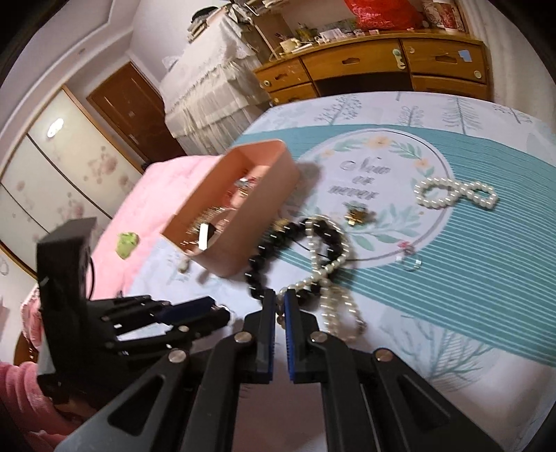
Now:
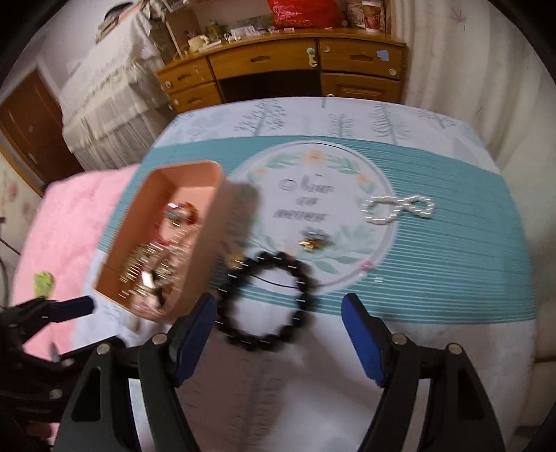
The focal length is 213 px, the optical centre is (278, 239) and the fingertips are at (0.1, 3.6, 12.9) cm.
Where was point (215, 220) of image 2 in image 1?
[271, 188]
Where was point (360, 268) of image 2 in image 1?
[399, 249]
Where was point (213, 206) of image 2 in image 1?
[268, 175]
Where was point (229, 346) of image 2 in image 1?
[250, 298]
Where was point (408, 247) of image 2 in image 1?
[458, 236]
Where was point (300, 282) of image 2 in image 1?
[329, 250]
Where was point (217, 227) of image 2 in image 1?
[272, 194]
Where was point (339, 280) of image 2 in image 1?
[373, 258]
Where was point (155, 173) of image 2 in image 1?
[234, 151]
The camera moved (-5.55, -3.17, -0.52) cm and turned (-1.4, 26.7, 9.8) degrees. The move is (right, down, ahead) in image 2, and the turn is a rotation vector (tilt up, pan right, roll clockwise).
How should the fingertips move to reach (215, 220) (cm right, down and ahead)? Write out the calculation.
In image 1: (271, 188)
Lens distortion: small
Without the rotation = (271, 188) rotated by (1.4, -26.7, -9.8) degrees = (151, 186)
Parallax in x = 151 - 215 = -64 px
Pixels from centre = 151 - 278 = -127 px
Depth = (focal length * move right - pixels from centre * move ahead) / parallax = (213 * (-5.55) - (-127) * (-0.52)) / (-64) = (-1182.15 - 66.04) / (-64) = -1248.19 / (-64) = 19.5 cm
Right of the camera: about -6.0 cm
Down from the camera: about -1.8 cm
From the fingertips = (right, down, depth) - fingertips = (-6.0, -1.8, 19.5) - (0.1, 3.6, 12.9) = (-6.1, -5.4, 6.6) cm
Between the fingers? no
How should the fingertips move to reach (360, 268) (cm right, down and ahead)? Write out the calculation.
In image 1: (399, 249)
Lens distortion: too large to triangulate
Depth: about 17.9 cm
Right of the camera: about 7.3 cm
Down from the camera: about 2.6 cm
From the fingertips = (right, down, depth) - fingertips = (7.3, 2.6, 17.9) - (0.1, 3.6, 12.9) = (7.2, -1.0, 5.0) cm
Between the fingers? no
